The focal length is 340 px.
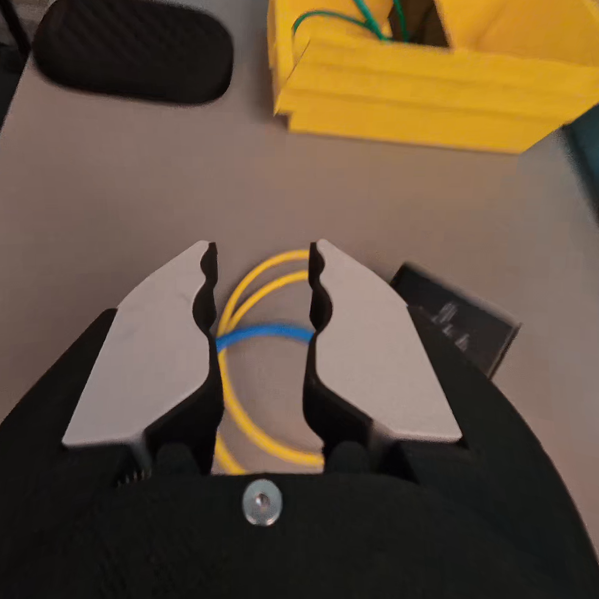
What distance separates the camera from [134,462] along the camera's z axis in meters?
0.064

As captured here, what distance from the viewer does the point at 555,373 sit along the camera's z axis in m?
0.311

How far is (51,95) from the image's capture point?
0.271 meters

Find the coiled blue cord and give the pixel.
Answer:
(263, 333)

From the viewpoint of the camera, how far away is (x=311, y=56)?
23.6 centimetres

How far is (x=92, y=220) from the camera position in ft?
0.819

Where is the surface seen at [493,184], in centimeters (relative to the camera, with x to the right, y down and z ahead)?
(19.6, -12.3, 36.3)

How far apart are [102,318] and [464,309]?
0.230 m

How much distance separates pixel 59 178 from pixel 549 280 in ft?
1.449

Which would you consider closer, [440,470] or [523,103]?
[440,470]

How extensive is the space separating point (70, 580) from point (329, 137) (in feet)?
1.167

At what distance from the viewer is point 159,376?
0.242 feet

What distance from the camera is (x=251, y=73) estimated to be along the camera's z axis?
335mm

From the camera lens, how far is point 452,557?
0.167ft

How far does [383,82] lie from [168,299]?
269 millimetres

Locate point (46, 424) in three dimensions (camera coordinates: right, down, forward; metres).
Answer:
(-0.049, 0.023, 0.063)

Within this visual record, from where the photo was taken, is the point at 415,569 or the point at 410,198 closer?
the point at 415,569
